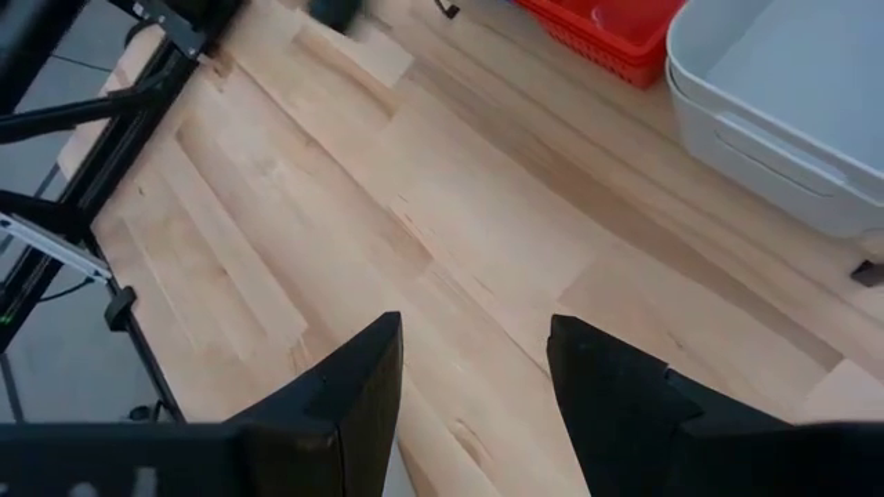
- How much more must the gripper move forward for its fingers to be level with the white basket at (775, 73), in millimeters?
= 210
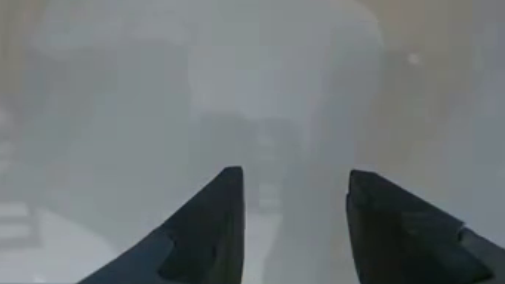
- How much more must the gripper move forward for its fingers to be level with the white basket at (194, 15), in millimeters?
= 79
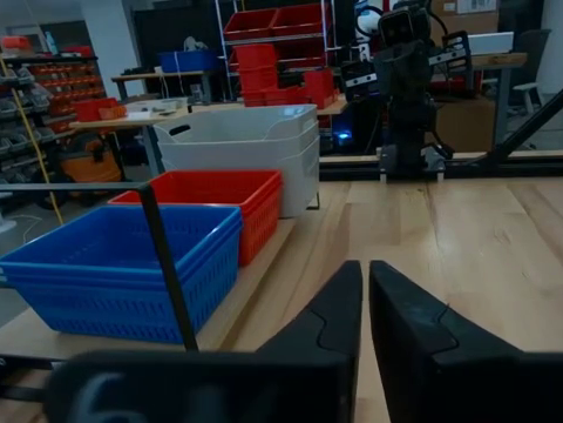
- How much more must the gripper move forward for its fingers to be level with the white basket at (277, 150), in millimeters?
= 356
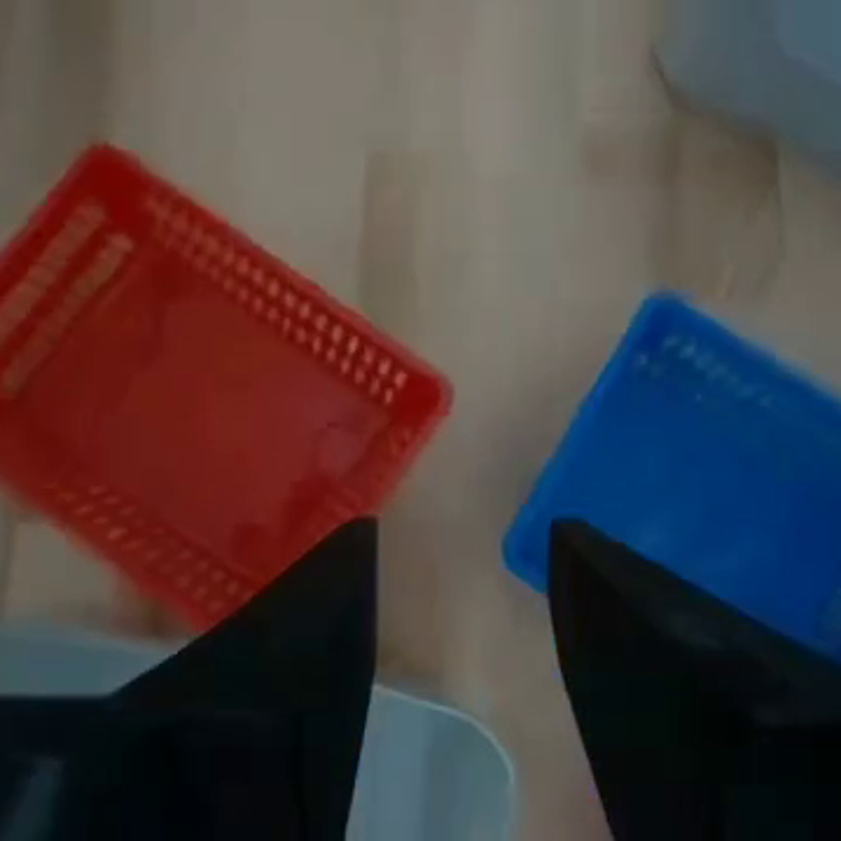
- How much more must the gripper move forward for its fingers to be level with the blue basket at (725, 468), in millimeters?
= 195
